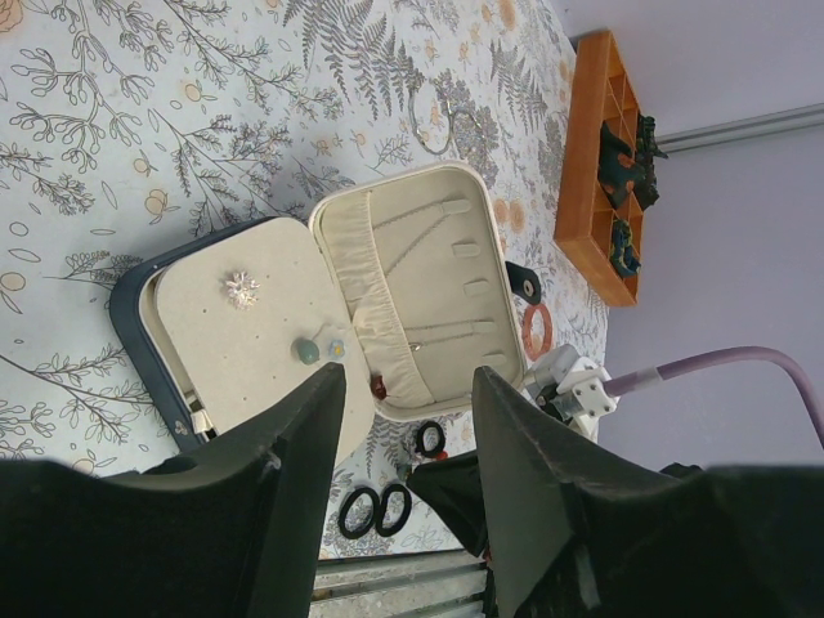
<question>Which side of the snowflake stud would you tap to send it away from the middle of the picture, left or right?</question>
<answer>Right</answer>
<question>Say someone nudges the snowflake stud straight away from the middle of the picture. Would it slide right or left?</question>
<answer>Left</answer>
